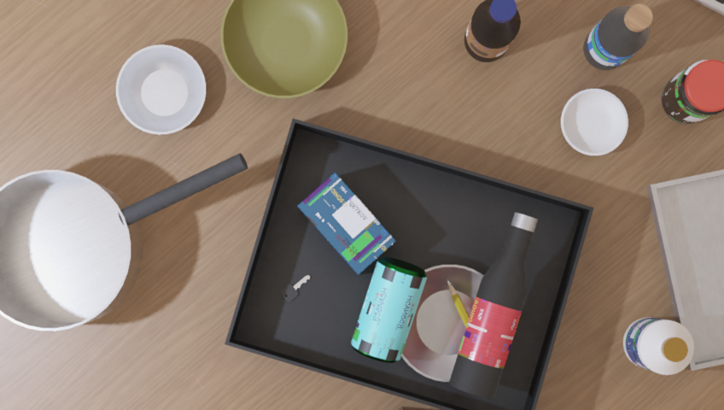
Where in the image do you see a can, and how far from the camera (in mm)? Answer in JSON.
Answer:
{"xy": [388, 309], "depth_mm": 1755}

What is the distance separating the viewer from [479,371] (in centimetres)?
173.4

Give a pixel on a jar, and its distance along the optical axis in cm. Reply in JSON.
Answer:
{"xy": [695, 92], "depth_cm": 172.1}

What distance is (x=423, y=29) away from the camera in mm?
1868

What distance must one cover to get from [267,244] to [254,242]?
18mm

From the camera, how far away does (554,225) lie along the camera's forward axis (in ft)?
6.077

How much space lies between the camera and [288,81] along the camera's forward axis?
185.4 cm

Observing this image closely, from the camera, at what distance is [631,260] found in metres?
1.853

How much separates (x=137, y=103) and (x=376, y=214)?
349 mm

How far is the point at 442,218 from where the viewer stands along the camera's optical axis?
1853 millimetres

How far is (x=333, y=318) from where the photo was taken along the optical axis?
184.7 centimetres

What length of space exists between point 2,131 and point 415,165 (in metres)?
0.550

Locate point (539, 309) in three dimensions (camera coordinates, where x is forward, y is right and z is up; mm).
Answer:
(1847, 234, -138)

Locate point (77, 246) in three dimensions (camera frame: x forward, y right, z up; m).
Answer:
(1.851, -0.376, -0.055)

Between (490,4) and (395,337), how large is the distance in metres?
0.430

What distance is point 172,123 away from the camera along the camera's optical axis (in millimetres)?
1848
